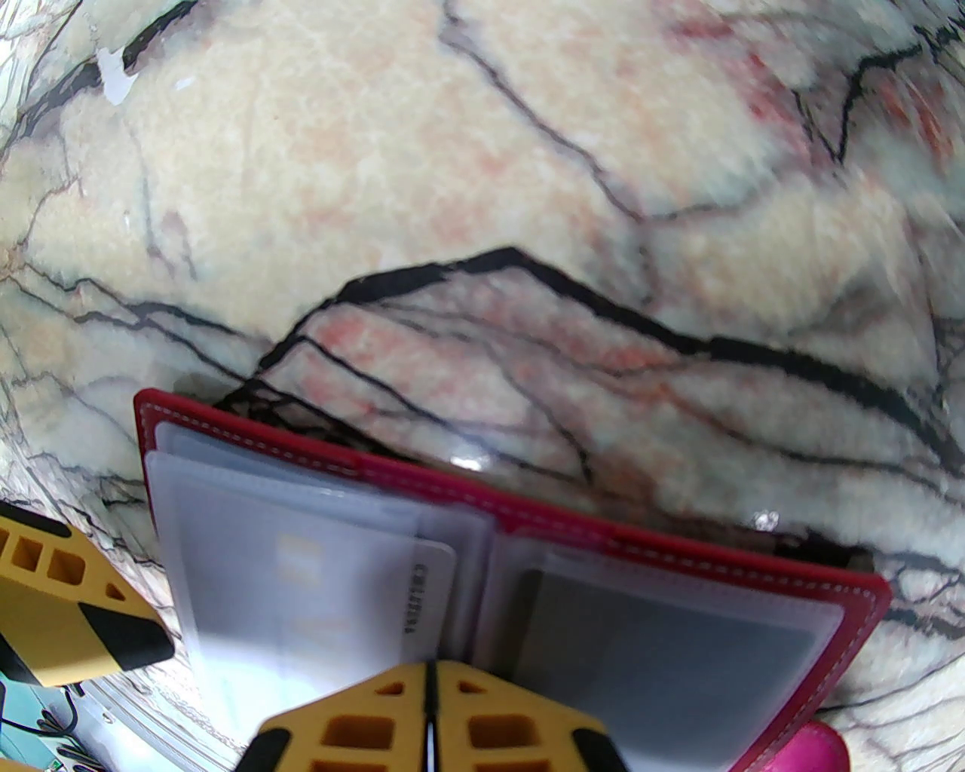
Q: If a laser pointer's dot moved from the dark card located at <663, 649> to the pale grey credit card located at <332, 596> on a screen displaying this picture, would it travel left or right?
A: left
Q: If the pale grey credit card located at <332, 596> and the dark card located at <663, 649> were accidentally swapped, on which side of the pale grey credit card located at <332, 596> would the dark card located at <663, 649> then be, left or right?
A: left
